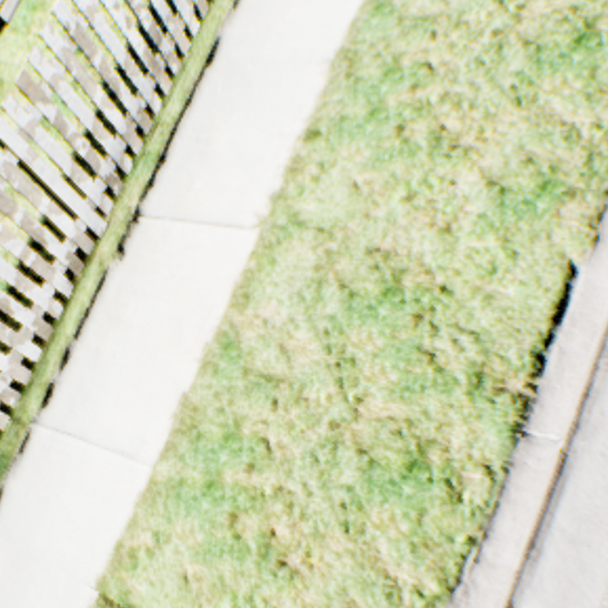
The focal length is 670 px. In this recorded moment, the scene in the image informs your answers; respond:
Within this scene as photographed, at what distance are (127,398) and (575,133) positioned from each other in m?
3.02

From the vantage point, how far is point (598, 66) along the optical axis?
4.45m

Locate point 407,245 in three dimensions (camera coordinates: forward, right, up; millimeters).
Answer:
(4287, 557, 307)

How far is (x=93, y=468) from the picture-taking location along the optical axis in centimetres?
426

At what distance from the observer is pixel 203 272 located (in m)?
4.76

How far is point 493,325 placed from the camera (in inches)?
152

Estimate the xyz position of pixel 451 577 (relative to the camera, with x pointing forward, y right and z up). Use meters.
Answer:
(3.25, 0.69, -1.31)

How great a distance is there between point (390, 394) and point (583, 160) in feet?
5.23

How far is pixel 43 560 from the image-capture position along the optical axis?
4.02 meters

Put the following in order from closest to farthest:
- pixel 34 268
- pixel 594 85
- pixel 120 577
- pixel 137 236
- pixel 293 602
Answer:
pixel 293 602
pixel 120 577
pixel 594 85
pixel 34 268
pixel 137 236

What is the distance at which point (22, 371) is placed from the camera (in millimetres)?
4842

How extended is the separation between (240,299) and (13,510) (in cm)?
217

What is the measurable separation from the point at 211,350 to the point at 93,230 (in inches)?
66.4

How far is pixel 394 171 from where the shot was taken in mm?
4592

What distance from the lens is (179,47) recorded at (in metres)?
5.96

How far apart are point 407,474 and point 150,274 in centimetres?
241

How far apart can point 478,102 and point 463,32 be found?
597mm

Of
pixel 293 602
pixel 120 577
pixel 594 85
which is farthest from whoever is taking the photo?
pixel 594 85

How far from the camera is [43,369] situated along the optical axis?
485cm

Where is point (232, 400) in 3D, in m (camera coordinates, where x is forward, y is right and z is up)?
(4.15, -0.45, -0.61)

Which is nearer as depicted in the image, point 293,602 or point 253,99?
point 293,602

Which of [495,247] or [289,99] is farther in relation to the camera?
[289,99]
